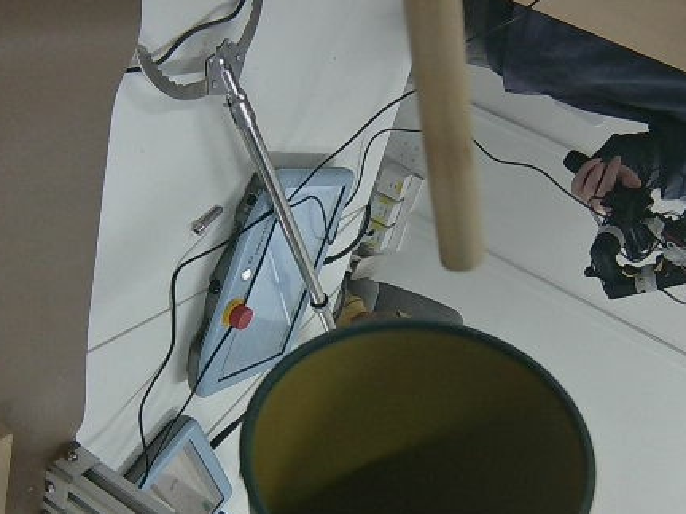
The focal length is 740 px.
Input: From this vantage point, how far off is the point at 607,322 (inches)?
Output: 90.6
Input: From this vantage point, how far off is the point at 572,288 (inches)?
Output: 91.9
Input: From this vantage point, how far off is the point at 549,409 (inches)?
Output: 6.4
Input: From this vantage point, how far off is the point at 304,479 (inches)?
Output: 7.7
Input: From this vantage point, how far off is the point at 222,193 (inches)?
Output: 31.2
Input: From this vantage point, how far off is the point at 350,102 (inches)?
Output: 37.9
